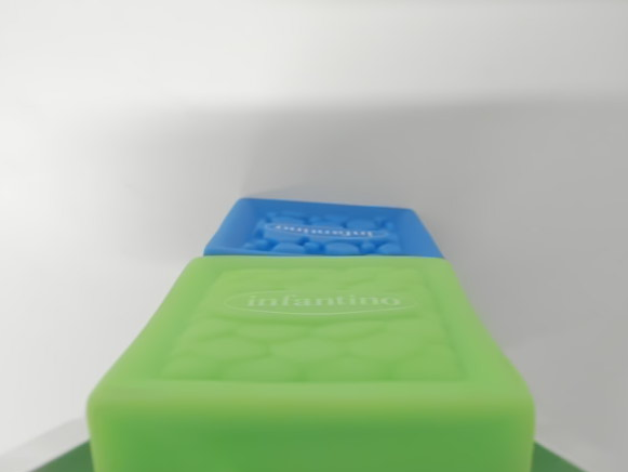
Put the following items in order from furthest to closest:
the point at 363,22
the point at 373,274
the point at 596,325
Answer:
1. the point at 596,325
2. the point at 363,22
3. the point at 373,274

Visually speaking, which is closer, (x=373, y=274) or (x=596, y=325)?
(x=373, y=274)

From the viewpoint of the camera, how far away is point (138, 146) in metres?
0.161

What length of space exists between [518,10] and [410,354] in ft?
0.360

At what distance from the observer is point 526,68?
152mm

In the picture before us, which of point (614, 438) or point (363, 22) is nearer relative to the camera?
point (363, 22)

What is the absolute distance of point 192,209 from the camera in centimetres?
16.6

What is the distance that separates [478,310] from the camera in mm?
172

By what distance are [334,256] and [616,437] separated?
0.130 meters

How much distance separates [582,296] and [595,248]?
1.6 centimetres

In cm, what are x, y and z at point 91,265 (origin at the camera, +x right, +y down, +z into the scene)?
(-6.9, 0.9, 17.2)

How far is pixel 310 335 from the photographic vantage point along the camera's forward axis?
0.086 metres

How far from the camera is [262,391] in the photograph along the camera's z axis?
7.3cm

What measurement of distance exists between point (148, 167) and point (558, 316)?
0.134m

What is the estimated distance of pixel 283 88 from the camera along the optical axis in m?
0.155

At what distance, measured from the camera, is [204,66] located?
0.506ft

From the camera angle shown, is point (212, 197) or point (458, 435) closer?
point (458, 435)

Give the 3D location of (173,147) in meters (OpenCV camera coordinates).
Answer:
(-0.041, -0.026, 0.161)

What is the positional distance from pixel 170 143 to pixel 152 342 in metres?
0.090

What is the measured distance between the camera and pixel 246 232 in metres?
0.137

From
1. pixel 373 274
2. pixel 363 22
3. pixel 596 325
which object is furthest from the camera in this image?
pixel 596 325

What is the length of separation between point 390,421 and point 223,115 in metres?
0.110

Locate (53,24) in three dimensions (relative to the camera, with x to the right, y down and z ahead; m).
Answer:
(-0.071, -0.057, 0.152)
